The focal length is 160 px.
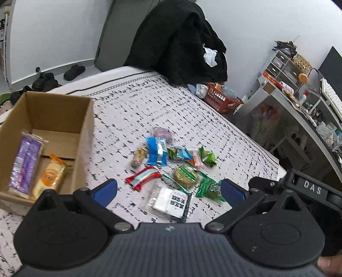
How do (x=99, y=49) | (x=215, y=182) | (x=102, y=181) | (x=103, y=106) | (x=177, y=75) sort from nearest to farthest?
(x=102, y=181)
(x=215, y=182)
(x=103, y=106)
(x=177, y=75)
(x=99, y=49)

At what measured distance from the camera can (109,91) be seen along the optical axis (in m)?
0.446

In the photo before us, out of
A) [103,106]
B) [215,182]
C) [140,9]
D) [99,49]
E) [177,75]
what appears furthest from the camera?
[99,49]

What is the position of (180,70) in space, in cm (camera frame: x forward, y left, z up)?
(59.0, -4.6, 28.7)

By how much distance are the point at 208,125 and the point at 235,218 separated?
1.546 ft

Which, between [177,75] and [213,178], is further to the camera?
[177,75]

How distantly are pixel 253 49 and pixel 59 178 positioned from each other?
1.087m

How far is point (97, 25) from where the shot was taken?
1.083 m

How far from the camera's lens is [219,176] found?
1.219 ft

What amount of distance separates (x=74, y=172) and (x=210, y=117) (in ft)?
1.608

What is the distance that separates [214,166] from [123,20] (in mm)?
1413

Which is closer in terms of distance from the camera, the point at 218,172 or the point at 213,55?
the point at 218,172

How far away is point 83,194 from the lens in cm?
8.4

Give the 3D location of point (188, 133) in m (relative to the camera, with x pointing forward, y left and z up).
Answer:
(0.448, -0.054, 0.024)

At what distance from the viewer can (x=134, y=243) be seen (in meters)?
0.050

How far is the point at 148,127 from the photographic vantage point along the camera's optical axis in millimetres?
404

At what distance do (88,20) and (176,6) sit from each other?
106.2 cm

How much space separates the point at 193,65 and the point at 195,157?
18.32 inches

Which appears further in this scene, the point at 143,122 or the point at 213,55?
the point at 213,55

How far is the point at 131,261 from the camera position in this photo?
0.132 feet

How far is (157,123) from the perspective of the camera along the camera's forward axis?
42.5 cm

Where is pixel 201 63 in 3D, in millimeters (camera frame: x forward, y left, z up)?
(643, -144, 355)

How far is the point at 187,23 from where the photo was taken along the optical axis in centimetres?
47.8
